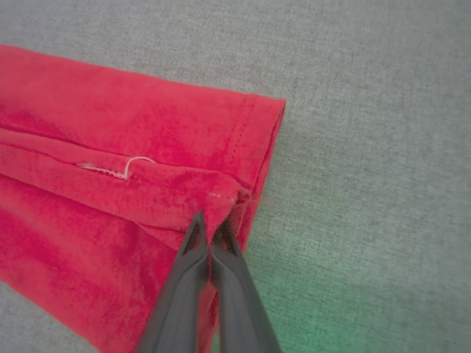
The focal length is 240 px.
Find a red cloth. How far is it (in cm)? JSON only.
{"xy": [12, 113], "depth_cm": 12.5}
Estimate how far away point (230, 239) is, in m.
0.08
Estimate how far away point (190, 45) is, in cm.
14.1
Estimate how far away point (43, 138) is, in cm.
11.7
